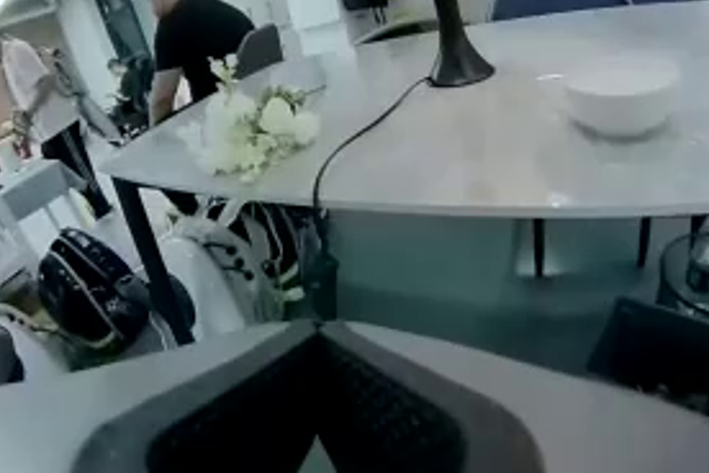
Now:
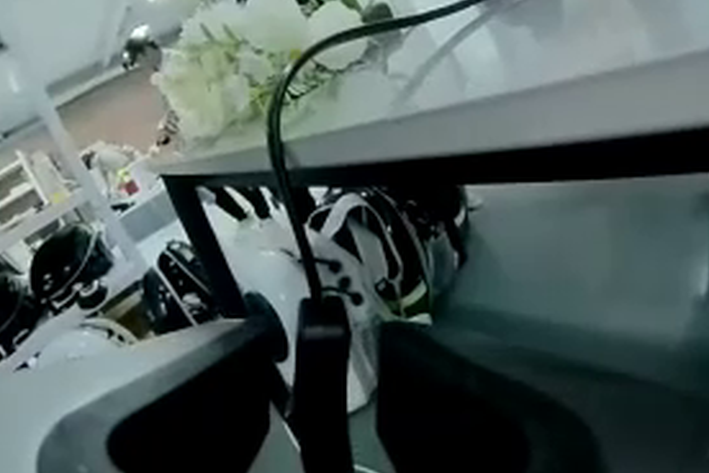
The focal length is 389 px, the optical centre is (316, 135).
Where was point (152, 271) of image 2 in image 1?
[50, 256]
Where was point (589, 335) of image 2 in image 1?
[421, 301]
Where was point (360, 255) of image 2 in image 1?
[251, 241]
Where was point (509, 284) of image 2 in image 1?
[362, 264]
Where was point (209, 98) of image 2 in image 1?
[232, 153]
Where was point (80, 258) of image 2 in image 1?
out of view
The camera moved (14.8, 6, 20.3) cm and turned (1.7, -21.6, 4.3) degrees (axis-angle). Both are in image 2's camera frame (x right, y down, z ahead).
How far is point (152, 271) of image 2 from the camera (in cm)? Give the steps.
Same point in image 1: (50, 256)
Lens distortion: too large to triangulate
Depth by eye ≈ 114.0 cm
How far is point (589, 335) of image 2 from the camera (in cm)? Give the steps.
Same point in image 1: (421, 301)
Lens distortion: too large to triangulate
Depth by eye ≈ 67.1 cm
